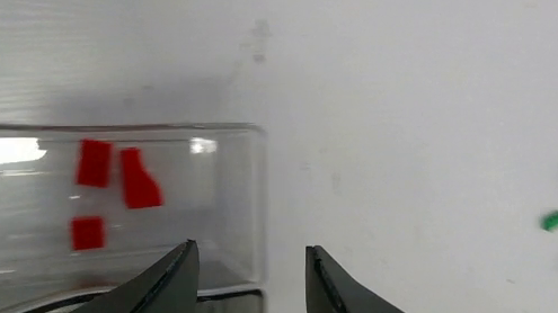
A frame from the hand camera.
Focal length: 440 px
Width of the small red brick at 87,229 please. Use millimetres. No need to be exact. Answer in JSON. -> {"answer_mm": 17}
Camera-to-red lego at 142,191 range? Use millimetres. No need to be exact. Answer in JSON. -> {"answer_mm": 236}
